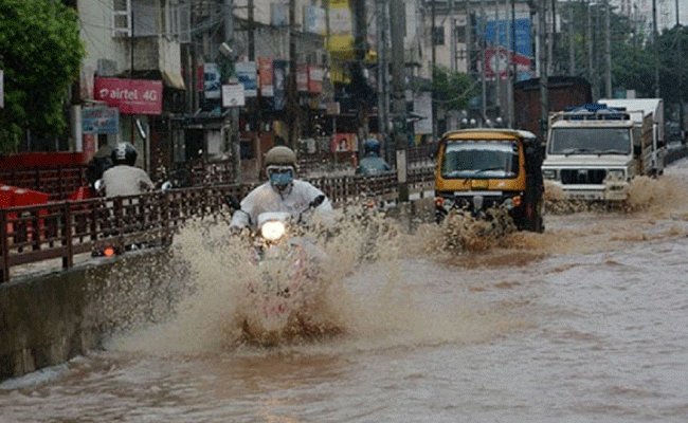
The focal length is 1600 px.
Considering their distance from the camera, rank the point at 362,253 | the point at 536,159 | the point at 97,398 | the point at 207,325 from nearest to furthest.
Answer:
the point at 97,398 < the point at 207,325 < the point at 362,253 < the point at 536,159

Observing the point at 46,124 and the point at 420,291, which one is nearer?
the point at 420,291

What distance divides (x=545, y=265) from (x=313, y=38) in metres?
51.5

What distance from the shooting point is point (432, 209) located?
34375 millimetres

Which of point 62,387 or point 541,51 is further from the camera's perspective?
point 541,51

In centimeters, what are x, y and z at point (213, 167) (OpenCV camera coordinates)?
(-338, -114, 4141)

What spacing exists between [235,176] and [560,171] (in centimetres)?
735

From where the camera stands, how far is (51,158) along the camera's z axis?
34.2 m

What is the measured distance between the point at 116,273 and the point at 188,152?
41.7 m

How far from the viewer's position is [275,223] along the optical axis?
44.6ft

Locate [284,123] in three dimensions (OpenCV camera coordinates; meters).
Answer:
(-2.61, -3.86, 69.94)

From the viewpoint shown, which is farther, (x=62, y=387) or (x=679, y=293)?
(x=679, y=293)

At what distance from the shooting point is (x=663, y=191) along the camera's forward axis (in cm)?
4000

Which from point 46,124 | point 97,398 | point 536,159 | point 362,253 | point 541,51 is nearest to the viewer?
point 97,398

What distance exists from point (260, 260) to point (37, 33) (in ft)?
66.9

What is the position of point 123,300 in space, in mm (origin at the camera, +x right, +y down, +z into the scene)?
(-2175, 881, 15773)

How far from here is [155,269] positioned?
16891 millimetres

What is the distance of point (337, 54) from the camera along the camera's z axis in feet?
256

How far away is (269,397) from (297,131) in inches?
2348

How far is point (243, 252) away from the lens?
1404 cm

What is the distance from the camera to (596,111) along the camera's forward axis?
37.9 m

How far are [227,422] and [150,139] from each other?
41.2 meters

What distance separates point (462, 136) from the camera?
28.0 metres
